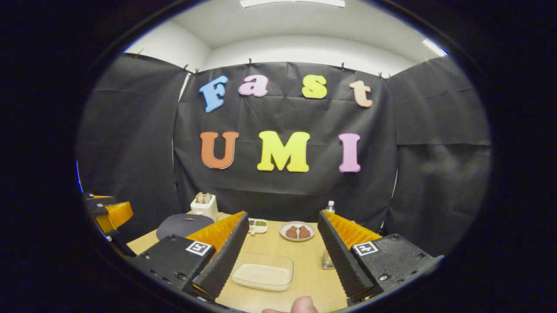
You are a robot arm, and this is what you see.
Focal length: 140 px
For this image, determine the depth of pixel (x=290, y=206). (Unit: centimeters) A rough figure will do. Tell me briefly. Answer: Estimated at 95cm.
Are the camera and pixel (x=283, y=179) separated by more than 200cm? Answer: No.
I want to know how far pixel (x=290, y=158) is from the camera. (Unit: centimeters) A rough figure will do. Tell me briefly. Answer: Roughly 97cm from the viewpoint.
